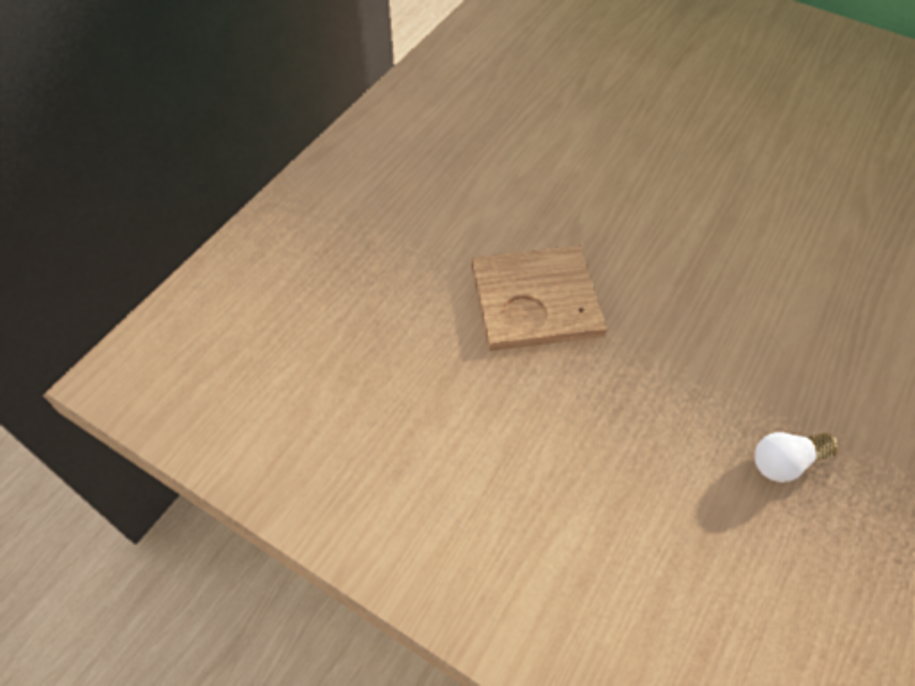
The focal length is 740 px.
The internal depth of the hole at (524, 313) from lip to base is 0.5 cm.
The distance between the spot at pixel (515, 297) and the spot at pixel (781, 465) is 21.9 cm.
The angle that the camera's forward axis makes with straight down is 33°.
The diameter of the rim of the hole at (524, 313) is 3.4 cm.
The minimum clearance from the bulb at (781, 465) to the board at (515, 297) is 13.1 cm.
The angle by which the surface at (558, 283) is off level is 0°.
